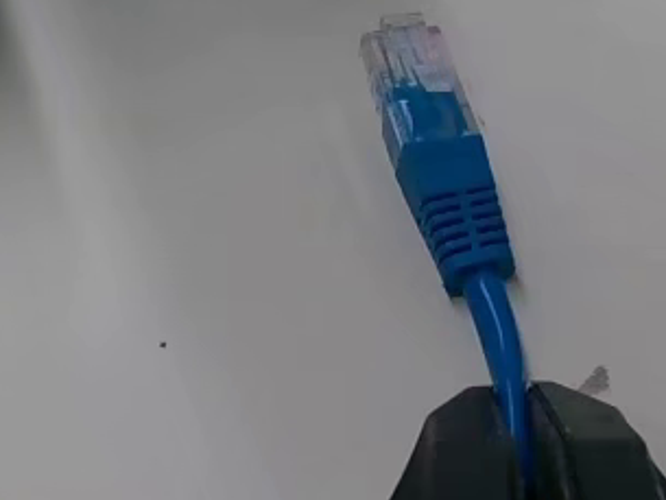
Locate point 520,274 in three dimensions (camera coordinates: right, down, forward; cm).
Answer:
(2.5, 0.3, 11.3)

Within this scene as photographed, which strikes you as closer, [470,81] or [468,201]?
[468,201]

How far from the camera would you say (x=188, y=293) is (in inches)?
4.69

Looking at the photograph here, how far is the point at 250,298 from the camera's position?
118 mm

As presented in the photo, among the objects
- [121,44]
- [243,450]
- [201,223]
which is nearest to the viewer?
[243,450]

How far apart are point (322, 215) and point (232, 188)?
0.047 feet

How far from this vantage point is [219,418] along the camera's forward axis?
4.22 inches

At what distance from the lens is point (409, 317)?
11.3 centimetres

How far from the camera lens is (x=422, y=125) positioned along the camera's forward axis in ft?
0.388

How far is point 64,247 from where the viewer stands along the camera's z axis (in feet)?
0.416

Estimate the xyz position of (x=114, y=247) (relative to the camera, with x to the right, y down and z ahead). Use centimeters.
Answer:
(-3.0, 0.0, 12.6)

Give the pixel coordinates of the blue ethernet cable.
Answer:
(492,326)

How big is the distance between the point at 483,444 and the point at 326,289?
1.72 inches

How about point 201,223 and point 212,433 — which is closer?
point 212,433

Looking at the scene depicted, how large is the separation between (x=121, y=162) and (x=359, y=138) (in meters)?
0.036

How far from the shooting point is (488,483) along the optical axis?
7.2 centimetres

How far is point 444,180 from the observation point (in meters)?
0.114
